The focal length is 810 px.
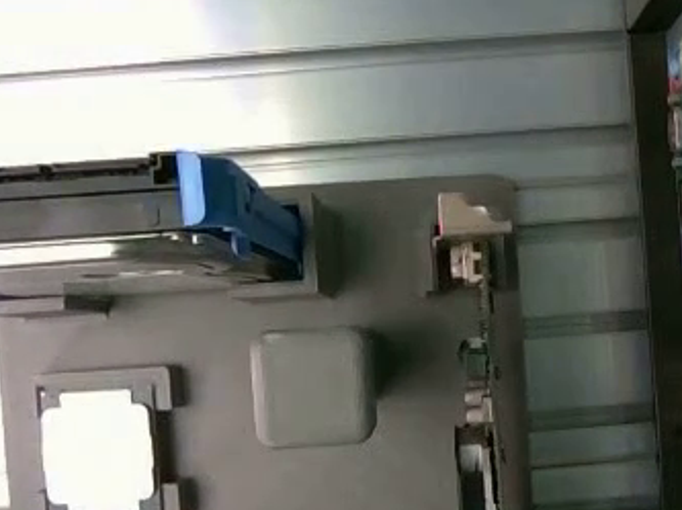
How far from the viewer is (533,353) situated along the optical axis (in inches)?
13.06

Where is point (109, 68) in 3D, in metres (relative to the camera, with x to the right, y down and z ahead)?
(-0.095, -0.077, 0.365)

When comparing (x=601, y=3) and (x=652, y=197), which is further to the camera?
(x=601, y=3)

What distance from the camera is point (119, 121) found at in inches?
14.26

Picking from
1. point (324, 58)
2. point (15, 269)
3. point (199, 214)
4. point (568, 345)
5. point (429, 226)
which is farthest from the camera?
point (324, 58)

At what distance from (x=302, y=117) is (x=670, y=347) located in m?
0.180

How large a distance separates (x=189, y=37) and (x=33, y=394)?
0.524 feet

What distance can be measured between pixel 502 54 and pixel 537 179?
5.4 cm

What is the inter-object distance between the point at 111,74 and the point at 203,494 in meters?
0.181

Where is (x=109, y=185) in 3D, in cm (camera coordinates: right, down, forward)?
(-5.2, -1.5, 19.6)

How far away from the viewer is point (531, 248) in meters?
0.336

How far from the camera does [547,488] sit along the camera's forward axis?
0.327 metres

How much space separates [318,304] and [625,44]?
16.4 cm

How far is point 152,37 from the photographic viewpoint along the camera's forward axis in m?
0.363

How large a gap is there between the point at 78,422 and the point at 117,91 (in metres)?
0.139

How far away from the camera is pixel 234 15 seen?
359 mm

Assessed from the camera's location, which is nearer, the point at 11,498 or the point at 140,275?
the point at 140,275

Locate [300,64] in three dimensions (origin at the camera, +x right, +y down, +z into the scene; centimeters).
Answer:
(-1.6, -7.9, 35.4)

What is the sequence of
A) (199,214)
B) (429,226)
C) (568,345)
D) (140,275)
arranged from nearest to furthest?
(199,214) → (140,275) → (429,226) → (568,345)

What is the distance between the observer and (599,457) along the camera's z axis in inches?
12.75

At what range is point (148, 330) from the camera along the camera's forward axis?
34.6 centimetres

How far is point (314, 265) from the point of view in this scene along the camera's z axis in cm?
30.1

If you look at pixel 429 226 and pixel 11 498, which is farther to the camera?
pixel 11 498
